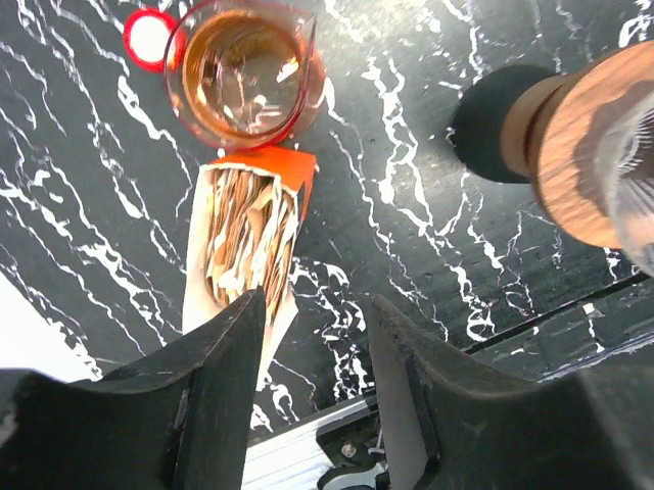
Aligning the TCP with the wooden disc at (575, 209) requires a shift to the right.
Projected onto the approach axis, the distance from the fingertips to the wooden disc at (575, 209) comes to 6.4 centimeters.
